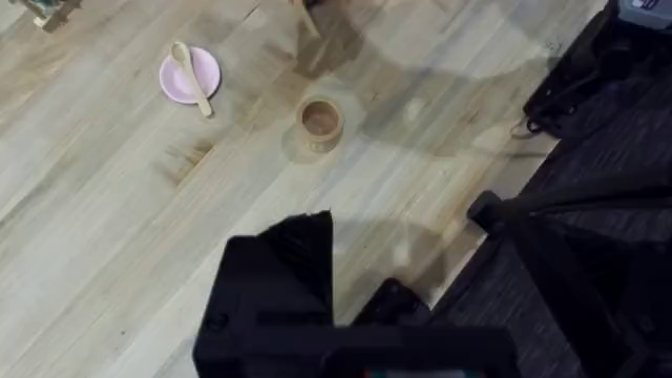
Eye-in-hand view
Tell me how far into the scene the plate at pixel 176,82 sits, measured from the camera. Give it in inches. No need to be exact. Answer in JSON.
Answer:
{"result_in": 20}
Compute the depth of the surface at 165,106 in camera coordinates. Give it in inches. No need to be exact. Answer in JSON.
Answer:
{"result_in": 20}
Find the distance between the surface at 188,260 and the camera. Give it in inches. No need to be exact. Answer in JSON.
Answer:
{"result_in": 19}
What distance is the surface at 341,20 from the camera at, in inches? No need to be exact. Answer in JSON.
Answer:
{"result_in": 21}
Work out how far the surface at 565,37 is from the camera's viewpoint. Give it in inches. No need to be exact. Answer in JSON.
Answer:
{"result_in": 22}
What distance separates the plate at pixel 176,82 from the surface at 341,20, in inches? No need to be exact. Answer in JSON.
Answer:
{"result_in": 10}
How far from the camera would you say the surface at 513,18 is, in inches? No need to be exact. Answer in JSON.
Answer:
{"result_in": 22}
